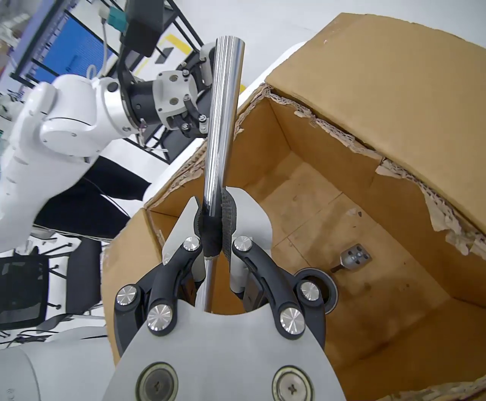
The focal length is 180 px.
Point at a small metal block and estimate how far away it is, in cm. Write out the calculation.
Pixel: (355, 258)
Opposite edges: (331, 271), (367, 251)
Size in the image = √((367 - 331)² + (271 - 251)²) = 41 px
Real size ≈ 5.5 cm
Distance = focal length · real size / size in the image = 180 · 5.5 / 41 = 24.1 cm
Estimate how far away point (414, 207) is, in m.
0.138
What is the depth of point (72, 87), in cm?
22.4
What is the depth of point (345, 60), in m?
0.163
